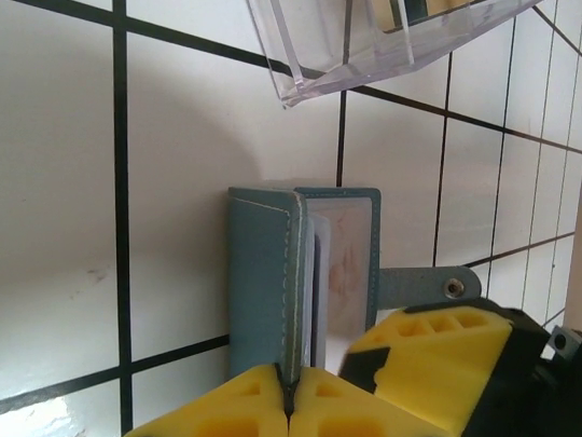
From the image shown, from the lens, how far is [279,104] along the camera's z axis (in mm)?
161

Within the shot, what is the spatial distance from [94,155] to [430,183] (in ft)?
0.637

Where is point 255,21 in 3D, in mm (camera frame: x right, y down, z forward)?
(-12, -68, 149)

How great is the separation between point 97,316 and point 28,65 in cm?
6.7

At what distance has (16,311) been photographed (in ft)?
0.341

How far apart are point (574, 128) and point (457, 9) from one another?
422 millimetres

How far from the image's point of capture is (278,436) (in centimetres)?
6.2

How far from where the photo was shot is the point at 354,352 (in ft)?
0.491

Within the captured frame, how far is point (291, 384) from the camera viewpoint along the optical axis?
3.16 inches

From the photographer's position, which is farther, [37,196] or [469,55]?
[469,55]

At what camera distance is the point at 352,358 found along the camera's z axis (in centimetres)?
15.0

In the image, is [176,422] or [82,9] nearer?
[176,422]

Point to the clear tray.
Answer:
(306,77)

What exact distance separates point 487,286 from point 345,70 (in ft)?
0.791

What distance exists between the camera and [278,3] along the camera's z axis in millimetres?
154

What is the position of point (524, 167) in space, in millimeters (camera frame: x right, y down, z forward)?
(203, -44, 375)

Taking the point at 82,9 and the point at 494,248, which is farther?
the point at 494,248

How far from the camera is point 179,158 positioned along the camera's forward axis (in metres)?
0.133
